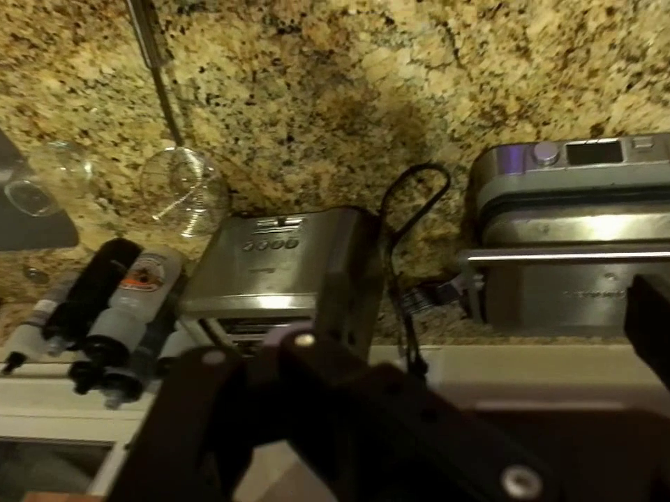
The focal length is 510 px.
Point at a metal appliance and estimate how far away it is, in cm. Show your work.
Position in the image: (289, 270)
Edge pixels: (191, 277), (382, 281)
Size in the image = √((382 − 191)² + (281 − 277)²) = 191 px
Physical size ≈ 28.9 cm
Depth = focal length × physical size ÷ size in the image = 510 × 28.9 ÷ 191 = 77.2 cm
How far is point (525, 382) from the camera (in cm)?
79.1
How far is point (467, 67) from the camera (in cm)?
60.4
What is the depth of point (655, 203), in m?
0.586
